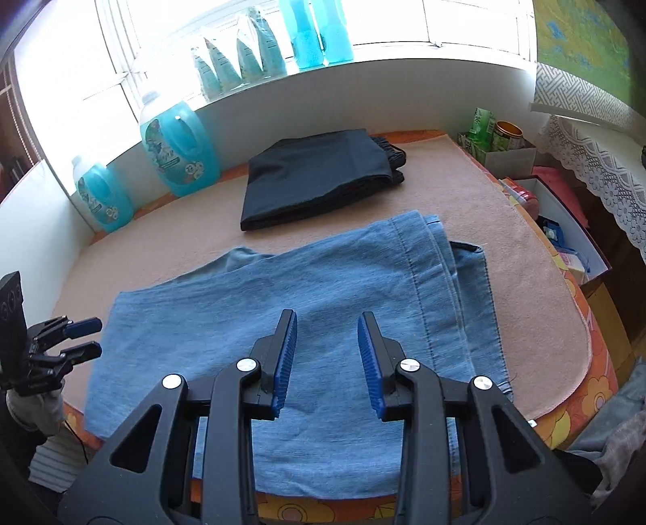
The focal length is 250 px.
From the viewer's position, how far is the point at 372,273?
0.21m

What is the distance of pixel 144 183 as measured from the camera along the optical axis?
55.0 centimetres

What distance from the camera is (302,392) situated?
180 millimetres

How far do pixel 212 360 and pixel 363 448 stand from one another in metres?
0.17

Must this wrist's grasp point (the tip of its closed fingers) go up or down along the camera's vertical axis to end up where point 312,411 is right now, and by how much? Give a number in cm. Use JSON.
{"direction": "down", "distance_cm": 8.4}

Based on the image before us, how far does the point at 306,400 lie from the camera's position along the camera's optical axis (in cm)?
17.5

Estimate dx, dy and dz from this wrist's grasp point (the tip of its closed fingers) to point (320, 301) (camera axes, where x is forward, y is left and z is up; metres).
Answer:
(0.086, 0.004, -0.003)

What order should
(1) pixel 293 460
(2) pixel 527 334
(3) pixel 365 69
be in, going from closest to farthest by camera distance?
(1) pixel 293 460 → (2) pixel 527 334 → (3) pixel 365 69

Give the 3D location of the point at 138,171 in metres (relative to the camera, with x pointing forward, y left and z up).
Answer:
(0.518, 0.511, 0.235)

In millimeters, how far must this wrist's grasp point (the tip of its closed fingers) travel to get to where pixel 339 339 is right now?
72

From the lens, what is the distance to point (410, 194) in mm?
353

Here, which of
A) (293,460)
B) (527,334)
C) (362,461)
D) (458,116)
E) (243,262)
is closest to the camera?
(362,461)

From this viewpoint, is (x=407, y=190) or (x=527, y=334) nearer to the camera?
(x=527, y=334)

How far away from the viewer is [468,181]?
0.35 m

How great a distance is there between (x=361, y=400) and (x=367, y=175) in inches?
10.78

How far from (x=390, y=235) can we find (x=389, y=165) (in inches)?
6.67

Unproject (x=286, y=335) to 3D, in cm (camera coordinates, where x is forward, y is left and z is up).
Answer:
(9.8, 1.5, -3.2)

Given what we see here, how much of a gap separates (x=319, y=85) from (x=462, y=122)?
14.36 inches

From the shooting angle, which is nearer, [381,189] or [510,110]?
[381,189]

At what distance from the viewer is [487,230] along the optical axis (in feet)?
0.91

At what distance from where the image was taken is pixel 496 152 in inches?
16.24

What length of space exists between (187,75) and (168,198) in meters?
0.40

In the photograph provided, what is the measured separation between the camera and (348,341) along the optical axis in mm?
190

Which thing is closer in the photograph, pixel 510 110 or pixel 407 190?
pixel 407 190

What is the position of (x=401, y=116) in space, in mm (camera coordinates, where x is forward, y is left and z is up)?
(497, -180, 327)

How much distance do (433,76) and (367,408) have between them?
61.9cm

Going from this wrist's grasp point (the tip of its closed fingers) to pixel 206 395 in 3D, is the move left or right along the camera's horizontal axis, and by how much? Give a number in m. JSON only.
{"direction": "left", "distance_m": 0.038}
